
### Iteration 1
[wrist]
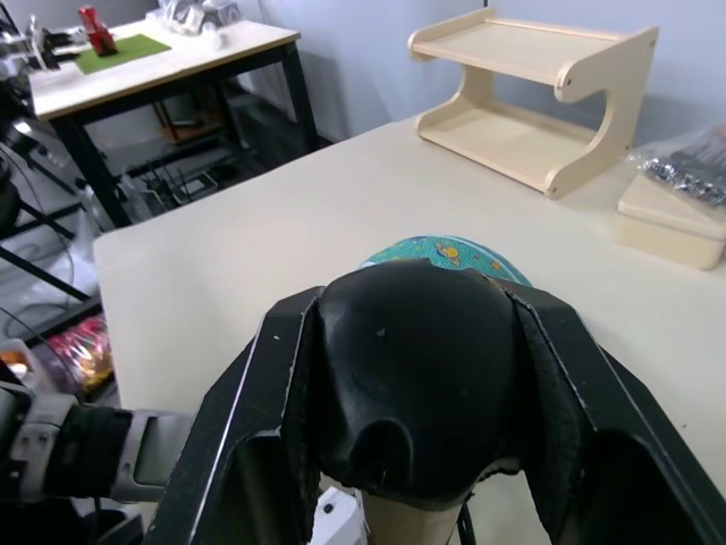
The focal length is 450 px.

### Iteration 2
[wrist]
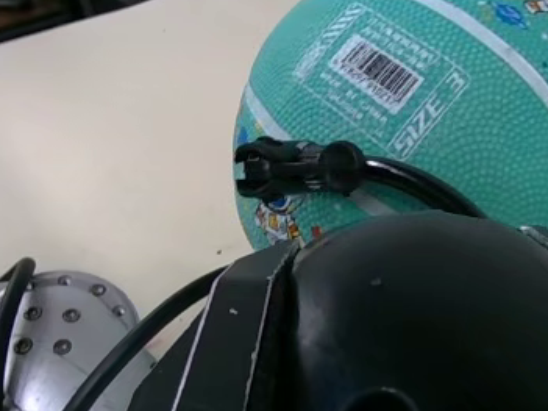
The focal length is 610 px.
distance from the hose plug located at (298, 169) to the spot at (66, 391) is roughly 106 millimetres
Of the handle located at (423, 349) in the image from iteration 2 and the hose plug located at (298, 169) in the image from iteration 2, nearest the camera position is the handle.
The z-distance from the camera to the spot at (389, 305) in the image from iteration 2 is 65 millimetres.
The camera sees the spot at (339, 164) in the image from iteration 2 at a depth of 195 millimetres.
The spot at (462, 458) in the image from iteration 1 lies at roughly 61 millimetres from the camera.
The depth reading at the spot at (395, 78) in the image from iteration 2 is 212 millimetres.
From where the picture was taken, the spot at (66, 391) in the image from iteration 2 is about 210 millimetres away.
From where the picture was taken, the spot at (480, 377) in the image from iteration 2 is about 60 millimetres away.
